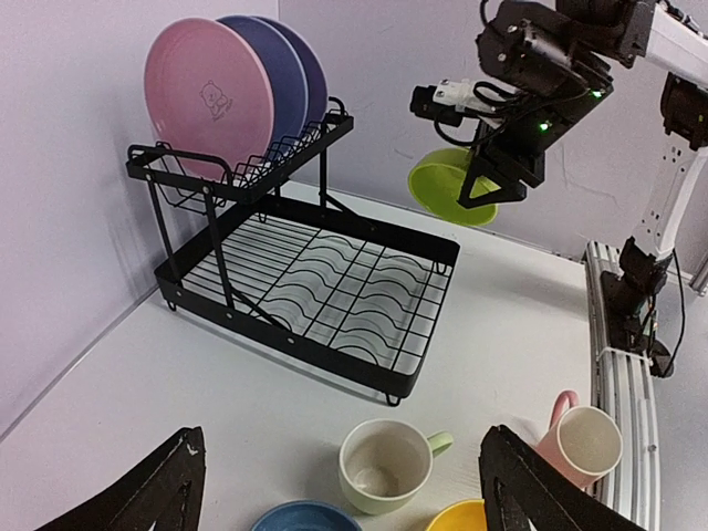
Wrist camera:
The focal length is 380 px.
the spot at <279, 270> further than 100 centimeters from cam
Nope
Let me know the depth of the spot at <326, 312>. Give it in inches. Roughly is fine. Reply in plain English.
The spot at <326, 312> is at a depth of 21 inches.
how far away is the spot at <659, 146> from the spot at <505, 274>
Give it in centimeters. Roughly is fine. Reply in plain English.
The vector from the spot at <505, 274> to the spot at <659, 146> has a length of 42 centimeters.
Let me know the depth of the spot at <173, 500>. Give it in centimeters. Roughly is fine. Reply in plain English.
The depth of the spot at <173, 500> is 7 centimeters.
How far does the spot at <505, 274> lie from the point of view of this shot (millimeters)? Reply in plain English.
From the viewpoint of this photo, the spot at <505, 274> is 643 millimeters away.
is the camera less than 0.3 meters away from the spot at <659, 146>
Nope
